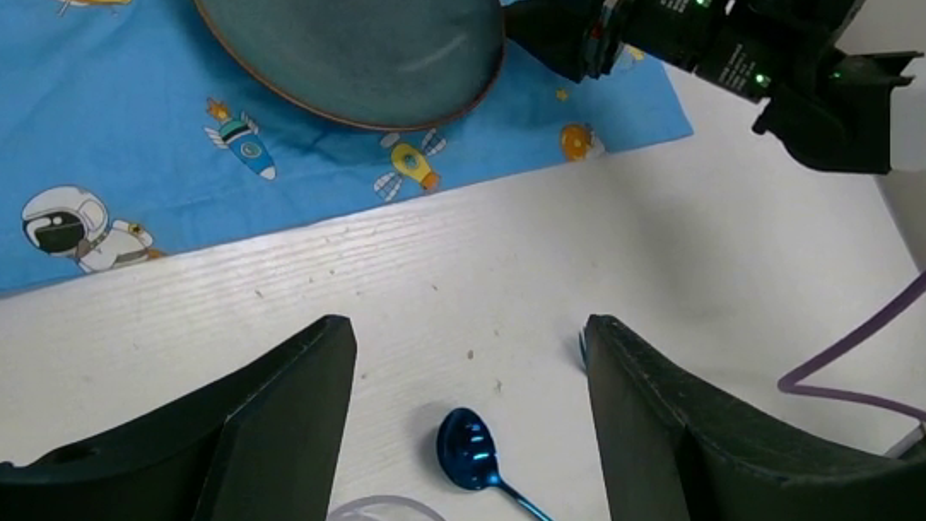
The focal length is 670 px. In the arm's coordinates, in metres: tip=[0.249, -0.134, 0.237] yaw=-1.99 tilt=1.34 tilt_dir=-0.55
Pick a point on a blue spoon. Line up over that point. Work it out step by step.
Blue spoon: pixel (472, 451)
Where the gripper would land: (258, 448)
Error right in the picture ≈ 0.110 m
Error up in the picture ≈ 0.002 m
Picture right, in the arm's axes = (cos(yaw), sin(yaw)) = (cos(-1.99), sin(-1.99)) = (-0.407, -0.913)
Picture up, in the arm's axes = (-sin(yaw), cos(yaw)) = (0.913, -0.407)
Move = error right * picture right + error up * picture up = 0.110 * (-0.407, -0.913) + 0.002 * (0.913, -0.407) = (-0.043, -0.101) m
New position = tip + move = (0.249, -0.134) + (-0.043, -0.101) = (0.206, -0.235) m
Distance to move = sqrt((-0.043)^2 + (-0.101)^2) = 0.110 m
Lined up already (within 0.02 m)? 0.110 >= 0.02, so no
